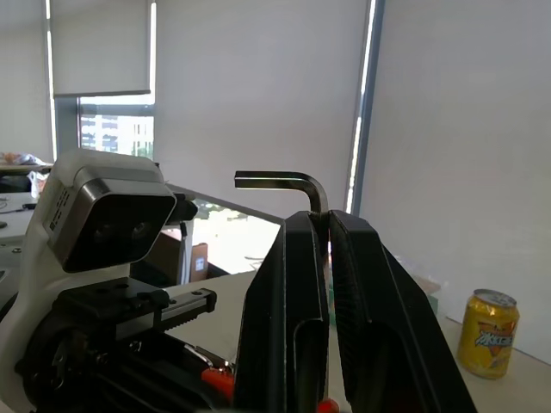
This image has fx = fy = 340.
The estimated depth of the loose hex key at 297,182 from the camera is 10.7 centimeters.
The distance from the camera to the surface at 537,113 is 54.7 centimeters.
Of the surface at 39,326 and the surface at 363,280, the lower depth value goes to the surface at 363,280.
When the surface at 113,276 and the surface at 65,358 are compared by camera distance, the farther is the surface at 113,276.
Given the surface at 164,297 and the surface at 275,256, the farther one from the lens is the surface at 164,297.
